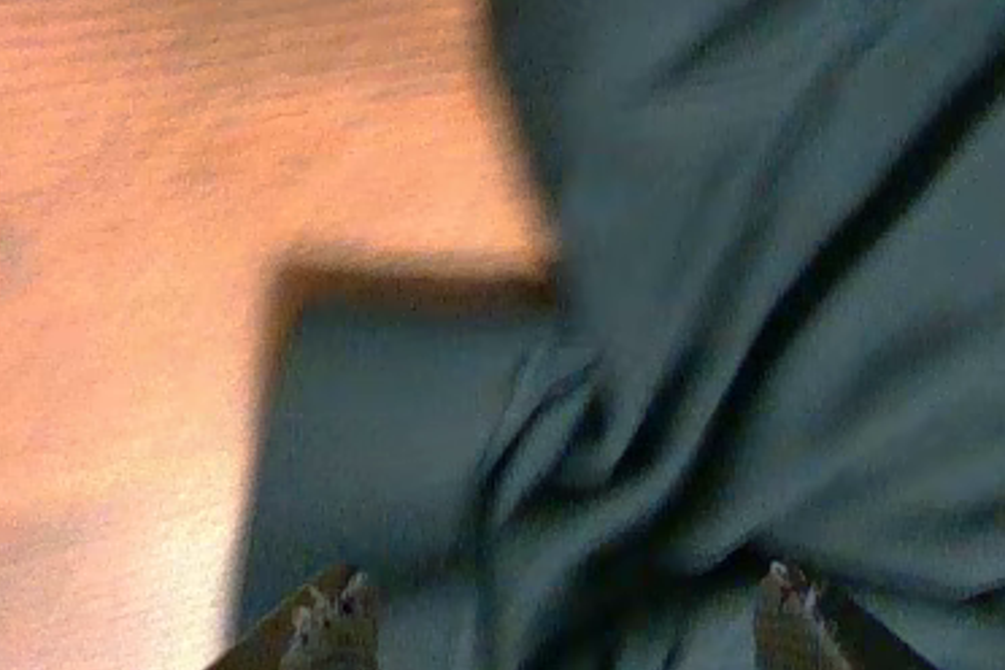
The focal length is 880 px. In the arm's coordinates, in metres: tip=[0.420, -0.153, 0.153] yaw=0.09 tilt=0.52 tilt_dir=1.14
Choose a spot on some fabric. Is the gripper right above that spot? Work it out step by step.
Fabric: at (973, 128)
Where the gripper would land: (408, 409)
Gap right in the picture ≈ 0.187 m
Gap up in the picture ≈ 0.090 m
Picture right, in the arm's axes = (cos(yaw), sin(yaw)) = (cos(0.09), sin(0.09)) = (0.996, 0.090)
Picture up, in the arm's axes = (-sin(yaw), cos(yaw)) = (-0.090, 0.996)
Move = gap right · picture right + gap up · picture up = 0.187 · (0.996, 0.090) + 0.090 · (-0.090, 0.996) = (0.178, 0.106) m
New position = tip + move = (0.420, -0.153) + (0.178, 0.106) = (0.598, -0.047) m
Length of the move = √(0.178² + 0.106²) = 0.207 m
Lined up (within 0.02 m)? 0.207 ≥ 0.02, so no
